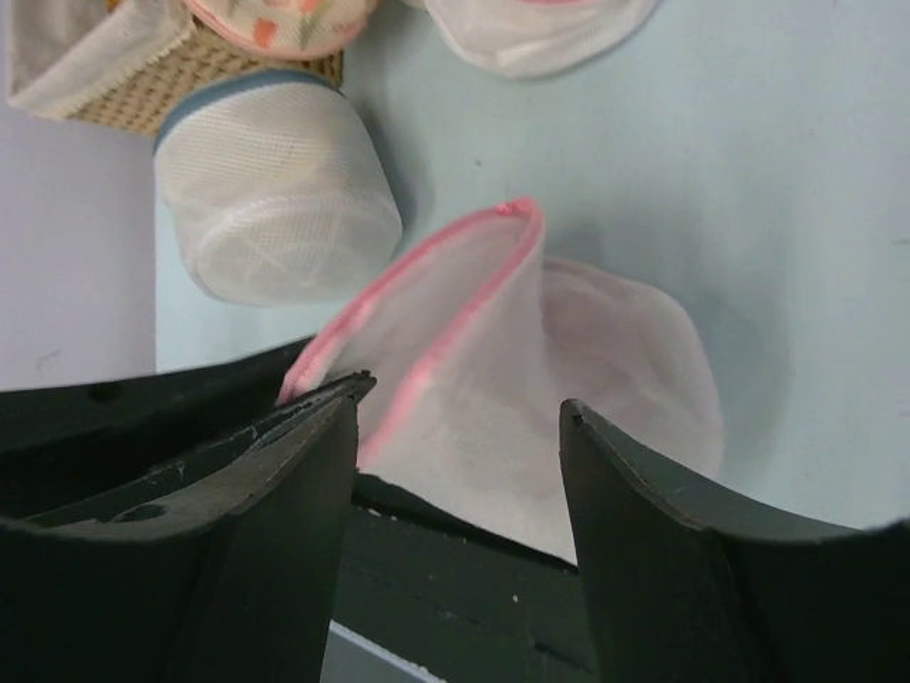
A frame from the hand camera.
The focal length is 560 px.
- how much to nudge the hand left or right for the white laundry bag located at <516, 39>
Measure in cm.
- 3.5 centimeters right
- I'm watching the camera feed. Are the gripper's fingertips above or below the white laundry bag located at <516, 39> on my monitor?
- below
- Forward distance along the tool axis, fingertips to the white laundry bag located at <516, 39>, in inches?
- ~11.0 inches
